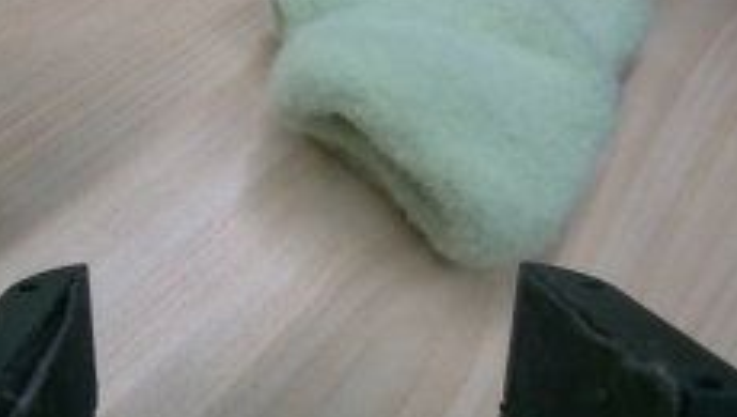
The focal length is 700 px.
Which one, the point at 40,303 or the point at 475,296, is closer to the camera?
the point at 40,303

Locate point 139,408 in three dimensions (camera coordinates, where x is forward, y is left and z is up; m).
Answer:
(0.118, 0.041, -0.036)

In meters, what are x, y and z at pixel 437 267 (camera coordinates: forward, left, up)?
(0.154, -0.014, -0.013)

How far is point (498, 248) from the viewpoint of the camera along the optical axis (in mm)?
143

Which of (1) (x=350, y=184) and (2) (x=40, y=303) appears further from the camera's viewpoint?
(1) (x=350, y=184)

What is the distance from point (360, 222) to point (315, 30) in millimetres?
43

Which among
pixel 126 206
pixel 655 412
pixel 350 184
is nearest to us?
pixel 655 412

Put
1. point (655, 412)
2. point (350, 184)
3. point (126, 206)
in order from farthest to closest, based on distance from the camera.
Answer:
1. point (350, 184)
2. point (126, 206)
3. point (655, 412)

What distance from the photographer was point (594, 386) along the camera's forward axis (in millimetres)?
82

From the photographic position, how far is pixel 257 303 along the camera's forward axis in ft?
0.446

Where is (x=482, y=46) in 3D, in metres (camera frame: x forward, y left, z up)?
(0.160, -0.024, 0.035)

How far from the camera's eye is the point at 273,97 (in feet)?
0.506

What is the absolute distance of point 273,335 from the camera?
0.438 ft

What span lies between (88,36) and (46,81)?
1.7 cm

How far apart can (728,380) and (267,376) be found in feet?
0.259

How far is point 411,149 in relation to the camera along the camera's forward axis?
0.458 ft

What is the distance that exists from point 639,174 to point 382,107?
81mm

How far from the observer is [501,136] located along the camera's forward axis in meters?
0.147

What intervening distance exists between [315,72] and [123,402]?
0.245 ft

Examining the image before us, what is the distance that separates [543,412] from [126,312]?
0.251 ft

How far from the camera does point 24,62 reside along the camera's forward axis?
0.495ft

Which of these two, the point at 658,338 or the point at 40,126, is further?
the point at 40,126

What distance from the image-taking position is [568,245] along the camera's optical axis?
0.168m
